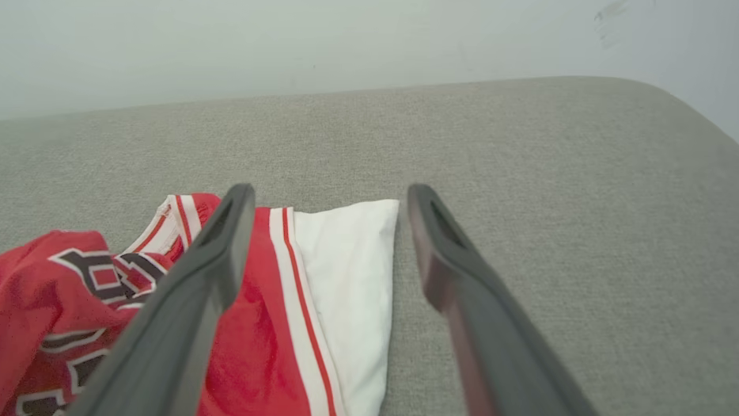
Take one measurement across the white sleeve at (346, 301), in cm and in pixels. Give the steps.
True size: about 12.7 cm
Endpoints: (346, 207), (346, 412)
Size in the image = 412 - 207 = 205 px
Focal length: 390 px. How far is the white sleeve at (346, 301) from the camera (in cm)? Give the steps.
Distance = focal length * true size / size in the image = 390 * 12.7 / 205 = 24.2 cm
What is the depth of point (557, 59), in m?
0.573
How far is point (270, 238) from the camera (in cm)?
26.9
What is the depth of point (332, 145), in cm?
36.3
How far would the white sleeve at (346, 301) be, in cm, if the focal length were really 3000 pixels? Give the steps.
Distance = focal length * true size / size in the image = 3000 * 12.7 / 205 = 185.9 cm
